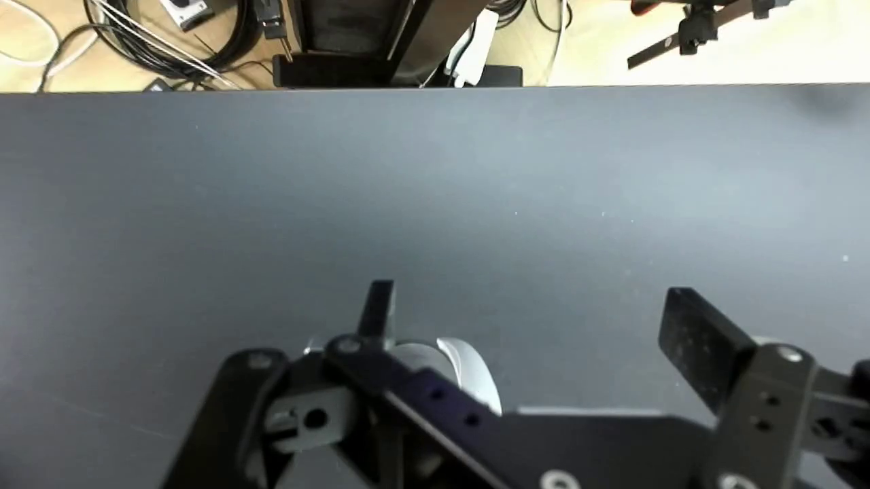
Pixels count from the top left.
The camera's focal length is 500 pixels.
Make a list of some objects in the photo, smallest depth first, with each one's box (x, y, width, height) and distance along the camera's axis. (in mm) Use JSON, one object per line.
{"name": "black metal stand", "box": [256, 0, 231, 88], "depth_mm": 969}
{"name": "black cable", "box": [83, 0, 178, 81], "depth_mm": 1267}
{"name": "white power strip", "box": [445, 10, 54, 77], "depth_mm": 1324}
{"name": "black metal stand", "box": [424, 65, 99, 23], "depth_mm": 1394}

